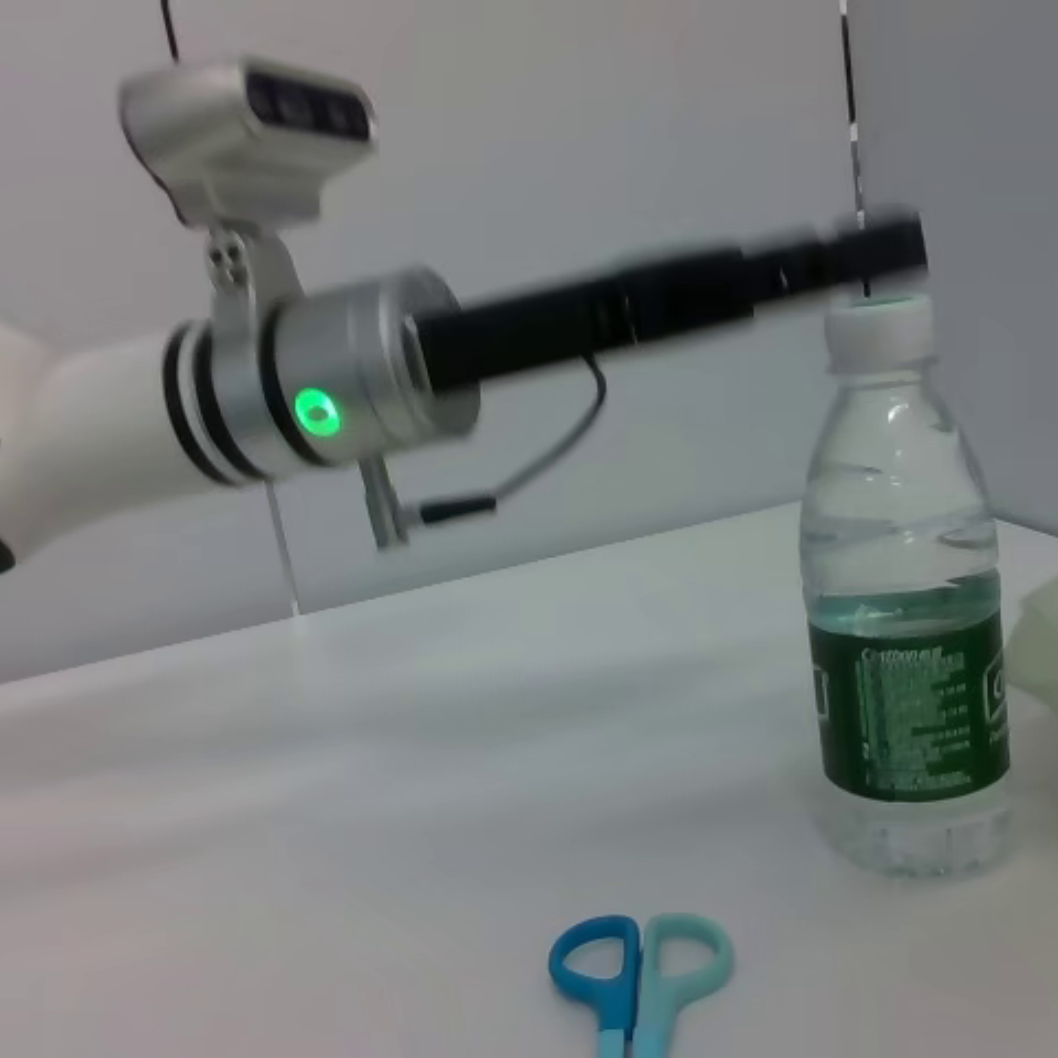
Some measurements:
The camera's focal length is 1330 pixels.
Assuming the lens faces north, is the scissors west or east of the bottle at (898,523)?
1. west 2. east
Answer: 1
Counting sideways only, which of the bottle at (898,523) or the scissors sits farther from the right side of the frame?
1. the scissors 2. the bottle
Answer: 1
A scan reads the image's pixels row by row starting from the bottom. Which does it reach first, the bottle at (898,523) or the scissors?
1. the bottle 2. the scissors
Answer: 2
